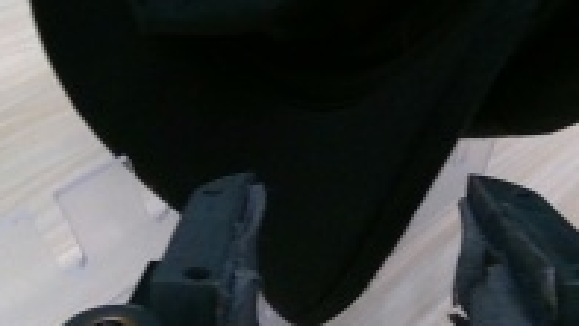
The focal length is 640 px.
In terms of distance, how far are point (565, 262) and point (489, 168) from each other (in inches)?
10.26

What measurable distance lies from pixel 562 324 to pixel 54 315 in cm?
21.0

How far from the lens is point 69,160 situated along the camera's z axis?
0.331m

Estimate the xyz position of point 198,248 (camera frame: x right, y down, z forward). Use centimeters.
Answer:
(-1.2, 1.2, 8.6)

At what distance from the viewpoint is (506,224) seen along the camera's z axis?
9.4cm

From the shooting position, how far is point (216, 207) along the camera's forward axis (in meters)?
0.100

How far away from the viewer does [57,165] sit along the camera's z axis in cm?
32.9

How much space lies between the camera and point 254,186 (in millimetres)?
118

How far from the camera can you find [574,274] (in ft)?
0.250

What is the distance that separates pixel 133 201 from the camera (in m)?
0.244

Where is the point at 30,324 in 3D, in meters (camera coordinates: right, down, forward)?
(-0.096, 0.060, 0.236)

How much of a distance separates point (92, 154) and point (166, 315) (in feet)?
0.897

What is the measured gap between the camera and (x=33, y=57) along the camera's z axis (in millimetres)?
398

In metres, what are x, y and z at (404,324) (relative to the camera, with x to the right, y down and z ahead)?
(0.048, 0.067, 0.260)

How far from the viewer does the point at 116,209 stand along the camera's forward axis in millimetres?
240
